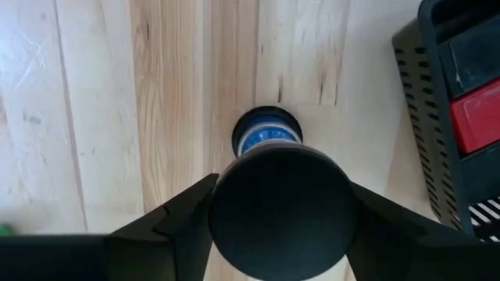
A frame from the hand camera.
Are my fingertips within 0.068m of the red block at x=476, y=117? No.
